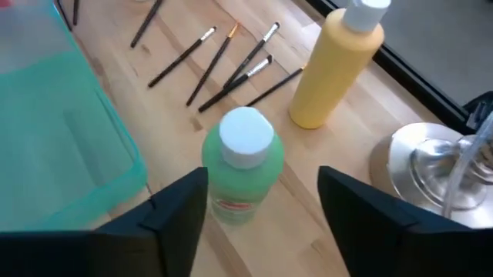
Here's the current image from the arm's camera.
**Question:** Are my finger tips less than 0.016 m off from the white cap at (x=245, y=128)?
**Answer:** Nope.

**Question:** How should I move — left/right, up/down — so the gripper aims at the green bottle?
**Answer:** Needs 0.012 m left and 0.009 m up to point at the green bottle.

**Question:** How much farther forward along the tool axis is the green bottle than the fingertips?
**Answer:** Estimated 0.014 m.

